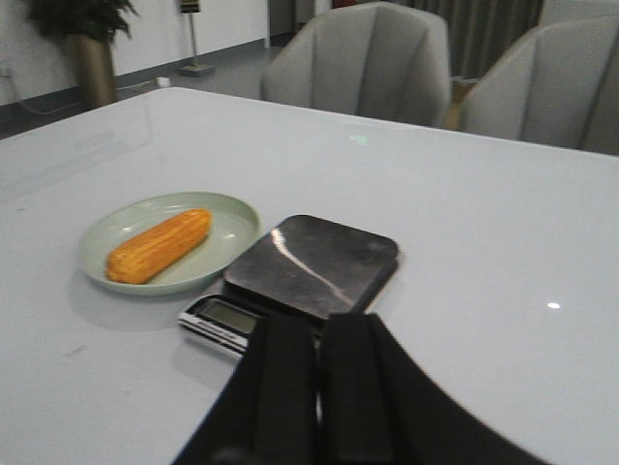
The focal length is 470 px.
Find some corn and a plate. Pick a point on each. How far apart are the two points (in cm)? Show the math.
Corn: at (149, 252), depth ≈ 48.6 cm
Plate: at (235, 227), depth ≈ 57.8 cm
Difference across the image ≈ 7.7 cm
Depth difference = 57.8 − 48.6 = 9.2 cm
Total distance = √(difference across the image² + depth difference²) = √(7.7² + 9.2²) = 12.0 cm
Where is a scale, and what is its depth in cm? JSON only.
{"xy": [314, 268], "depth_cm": 45.3}
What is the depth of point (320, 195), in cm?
67.0
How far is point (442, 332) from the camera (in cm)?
43.1
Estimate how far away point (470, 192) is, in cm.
66.9
